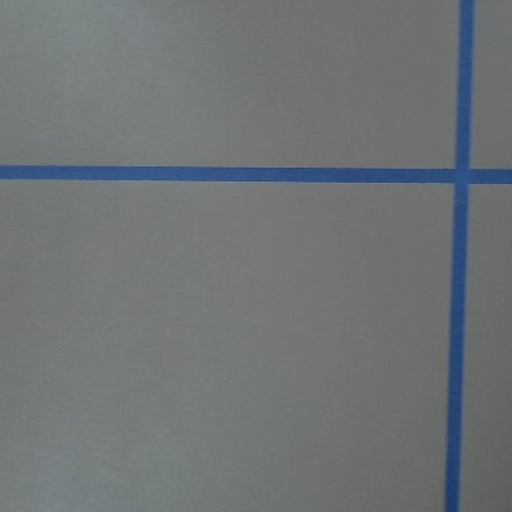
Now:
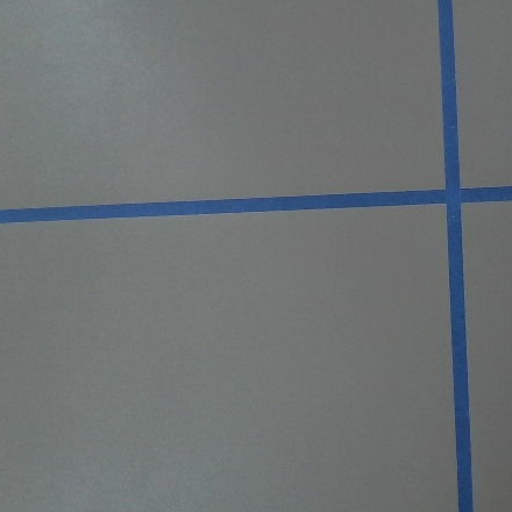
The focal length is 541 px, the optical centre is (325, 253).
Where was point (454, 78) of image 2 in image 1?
[469, 55]
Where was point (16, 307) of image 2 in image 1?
[0, 267]
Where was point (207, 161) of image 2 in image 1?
[209, 125]
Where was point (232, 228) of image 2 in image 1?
[231, 197]
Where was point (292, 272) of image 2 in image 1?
[292, 246]
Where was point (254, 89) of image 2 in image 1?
[262, 53]
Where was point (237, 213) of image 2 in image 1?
[238, 181]
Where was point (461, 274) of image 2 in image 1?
[464, 256]
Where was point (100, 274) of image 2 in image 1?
[91, 236]
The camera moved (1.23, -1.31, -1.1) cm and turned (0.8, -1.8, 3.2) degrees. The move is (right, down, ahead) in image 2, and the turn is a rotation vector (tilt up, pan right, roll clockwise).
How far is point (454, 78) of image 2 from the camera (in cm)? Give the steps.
In image 1: (469, 55)
Lens distortion: small
Corrected for the turn = (469, 55) rotated by (-0.8, 1.8, -3.2) degrees = (475, 54)
Shift in y = 54 - 78 = -24 px
Pixels from centre = 54 - 253 = -199 px
Depth = (focal length * move down - pixels from centre * move ahead) / shift = (541 * (-1.31) - (-199) * (-1.1)) / (-24) = (-708.71 - 218.9) / (-24) = -927.61 / (-24) = 38.7 cm
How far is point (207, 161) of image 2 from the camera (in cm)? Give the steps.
In image 1: (209, 125)
Lens distortion: small
Corrected for the turn = (209, 125) rotated by (-0.8, 1.8, -3.2) degrees = (220, 140)
Shift in y = 140 - 161 = -21 px
Pixels from centre = 140 - 253 = -113 px
Depth = (focal length * move down - pixels from centre * move ahead) / shift = (541 * (-1.31) - (-113) * (-1.1)) / (-21) = (-708.71 - 124.3) / (-21) = -833.01 / (-21) = 39.7 cm
